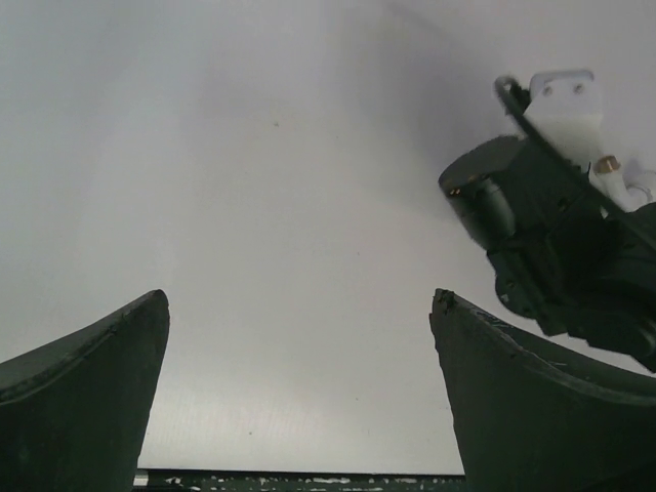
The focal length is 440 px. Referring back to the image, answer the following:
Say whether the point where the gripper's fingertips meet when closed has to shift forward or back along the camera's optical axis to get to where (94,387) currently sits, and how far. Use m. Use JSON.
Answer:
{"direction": "back", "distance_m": 0.056}

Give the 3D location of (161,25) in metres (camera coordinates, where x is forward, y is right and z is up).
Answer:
(0.320, -0.124, 0.164)

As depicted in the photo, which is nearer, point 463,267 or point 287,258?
point 287,258

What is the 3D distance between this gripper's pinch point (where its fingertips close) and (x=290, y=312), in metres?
0.232

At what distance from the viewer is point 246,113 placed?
352 millimetres

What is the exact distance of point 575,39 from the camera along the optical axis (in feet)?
1.776

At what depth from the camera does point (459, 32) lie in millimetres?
455

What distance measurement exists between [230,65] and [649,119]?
1.905ft

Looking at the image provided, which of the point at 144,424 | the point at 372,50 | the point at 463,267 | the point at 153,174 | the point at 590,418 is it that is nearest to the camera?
the point at 590,418

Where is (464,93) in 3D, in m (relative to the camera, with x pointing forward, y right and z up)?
(0.460, 0.140, 0.157)

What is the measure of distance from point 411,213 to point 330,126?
117mm

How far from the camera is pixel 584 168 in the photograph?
1.126 feet

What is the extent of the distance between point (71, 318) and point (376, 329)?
0.257 m

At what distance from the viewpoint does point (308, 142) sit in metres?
0.379

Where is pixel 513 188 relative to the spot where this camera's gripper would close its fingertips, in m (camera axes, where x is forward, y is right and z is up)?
(0.115, 0.118, 0.052)

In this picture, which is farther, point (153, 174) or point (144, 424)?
point (153, 174)

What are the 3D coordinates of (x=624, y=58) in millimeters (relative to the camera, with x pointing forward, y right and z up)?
(589, 385, 243)

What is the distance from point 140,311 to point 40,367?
0.040m

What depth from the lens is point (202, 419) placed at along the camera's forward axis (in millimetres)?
343

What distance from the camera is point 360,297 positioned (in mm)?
409

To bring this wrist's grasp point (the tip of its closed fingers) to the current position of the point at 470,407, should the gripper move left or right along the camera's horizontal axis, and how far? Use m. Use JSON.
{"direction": "right", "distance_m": 0.047}

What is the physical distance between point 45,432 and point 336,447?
0.364 m

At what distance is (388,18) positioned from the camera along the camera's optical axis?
1.361 feet

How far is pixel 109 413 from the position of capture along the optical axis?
0.328ft

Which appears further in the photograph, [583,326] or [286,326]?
[286,326]

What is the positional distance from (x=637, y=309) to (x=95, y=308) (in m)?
0.333

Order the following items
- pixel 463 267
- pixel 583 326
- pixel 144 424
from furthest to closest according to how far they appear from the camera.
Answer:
1. pixel 463 267
2. pixel 583 326
3. pixel 144 424
